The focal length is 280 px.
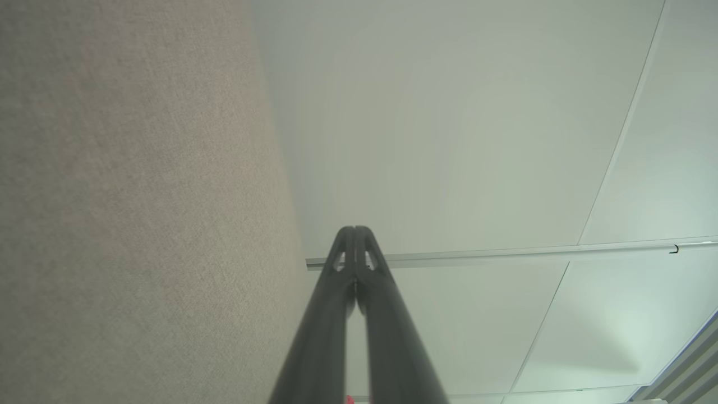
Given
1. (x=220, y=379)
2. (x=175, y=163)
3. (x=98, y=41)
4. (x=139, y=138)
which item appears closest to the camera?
(x=98, y=41)

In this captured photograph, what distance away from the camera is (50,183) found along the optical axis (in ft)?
0.363

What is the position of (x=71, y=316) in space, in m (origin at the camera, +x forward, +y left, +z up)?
(0.120, 0.131, -0.055)

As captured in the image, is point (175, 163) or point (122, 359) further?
point (175, 163)

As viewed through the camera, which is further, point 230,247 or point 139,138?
point 230,247

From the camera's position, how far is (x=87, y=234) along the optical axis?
127mm

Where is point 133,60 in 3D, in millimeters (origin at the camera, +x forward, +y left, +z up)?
(149, 124, 76)

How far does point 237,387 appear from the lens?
0.253 metres

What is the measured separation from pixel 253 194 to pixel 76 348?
0.197 meters

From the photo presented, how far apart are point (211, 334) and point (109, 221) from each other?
126 mm

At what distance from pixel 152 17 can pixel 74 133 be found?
0.299 ft

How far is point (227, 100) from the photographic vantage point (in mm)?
250

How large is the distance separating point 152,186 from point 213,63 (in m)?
0.122

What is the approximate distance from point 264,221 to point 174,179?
6.21 inches

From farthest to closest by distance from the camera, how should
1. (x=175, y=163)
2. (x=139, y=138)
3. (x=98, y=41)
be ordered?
1. (x=175, y=163)
2. (x=139, y=138)
3. (x=98, y=41)

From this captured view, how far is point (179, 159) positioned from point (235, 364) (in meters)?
0.191

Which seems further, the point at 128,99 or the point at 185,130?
the point at 185,130

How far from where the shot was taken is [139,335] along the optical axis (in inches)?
6.09

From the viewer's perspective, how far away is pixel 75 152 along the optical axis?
120 mm

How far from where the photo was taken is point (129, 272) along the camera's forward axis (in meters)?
0.148

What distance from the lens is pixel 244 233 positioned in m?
0.276

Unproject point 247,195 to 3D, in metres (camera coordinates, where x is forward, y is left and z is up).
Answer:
(0.289, 0.114, 0.001)

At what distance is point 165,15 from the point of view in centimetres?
17.3
